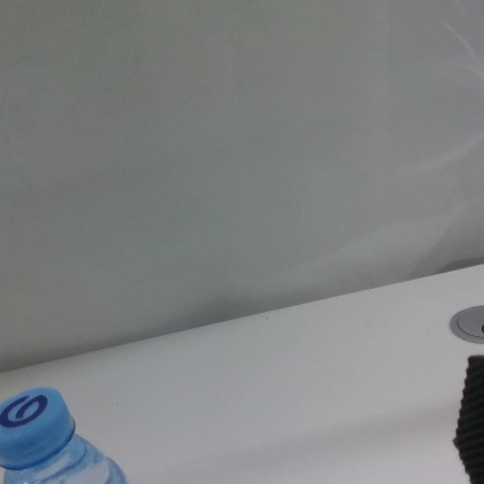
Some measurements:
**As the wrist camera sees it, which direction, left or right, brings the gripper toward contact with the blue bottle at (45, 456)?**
Left

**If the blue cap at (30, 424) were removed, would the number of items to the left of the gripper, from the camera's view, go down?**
Yes

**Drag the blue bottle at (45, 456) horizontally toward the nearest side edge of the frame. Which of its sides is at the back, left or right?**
Right

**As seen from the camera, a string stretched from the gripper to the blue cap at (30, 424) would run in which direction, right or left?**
Left

